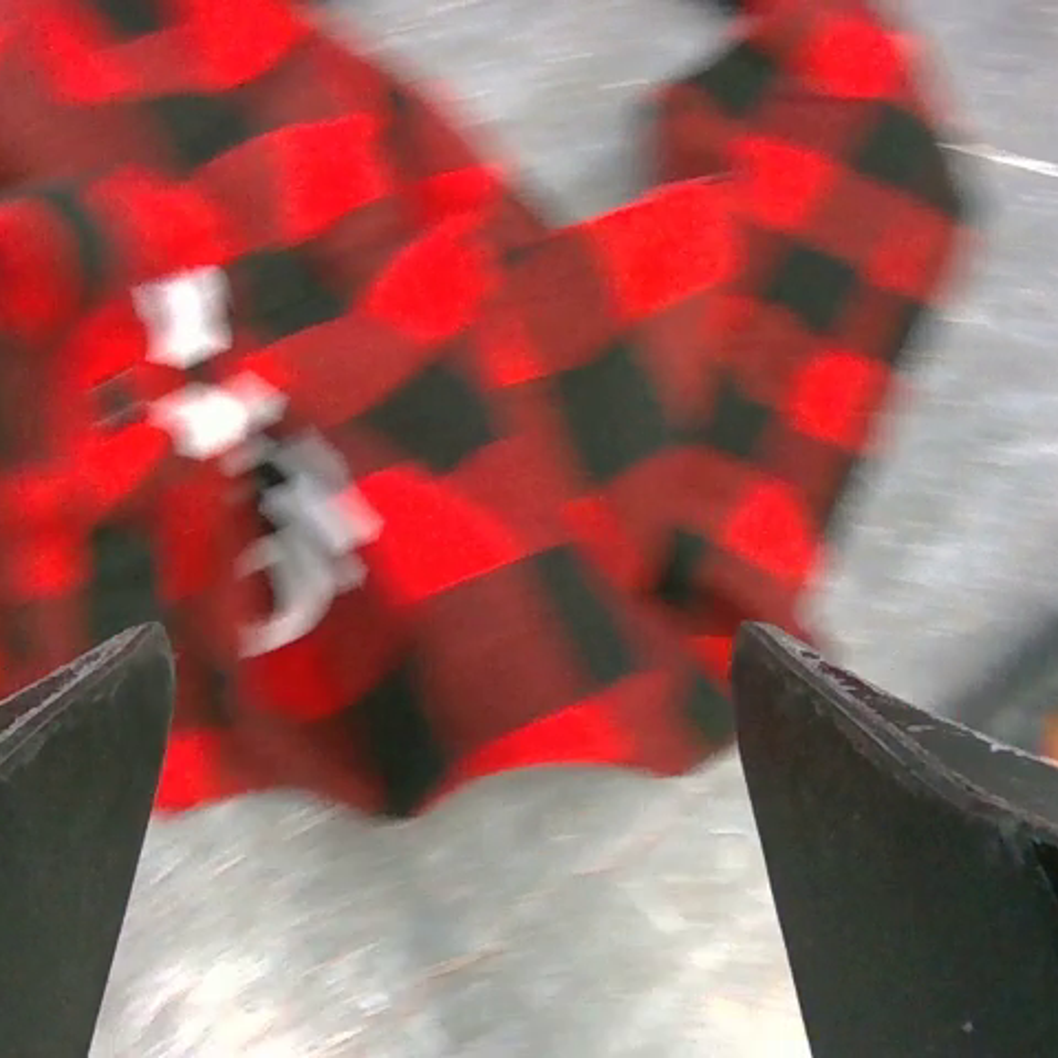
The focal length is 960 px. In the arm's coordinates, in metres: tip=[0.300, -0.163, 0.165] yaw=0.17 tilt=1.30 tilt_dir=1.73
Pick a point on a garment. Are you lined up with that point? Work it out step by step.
Garment: at (62, 329)
Where the gripper would land if lowered vertically: (442, 744)
Error right in the picture ≈ -0.088 m
Error up in the picture ≈ 0.089 m
Picture right, in the arm's axes = (cos(yaw), sin(yaw)) = (cos(0.17), sin(0.17)) = (0.986, 0.169)
Picture up, in the arm's axes = (-sin(yaw), cos(yaw)) = (-0.169, 0.986)
Move = error right × picture right + error up × picture up = -0.088 × (0.986, 0.169) + 0.089 × (-0.169, 0.986) = (-0.102, 0.073) m
Target = tip + move = (0.300, -0.163) + (-0.102, 0.073) = (0.198, -0.090) m
Distance to move = √((-0.102)² + 0.073²) = 0.125 m
Lined up (within 0.02 m)? 0.125 ≥ 0.02, so no
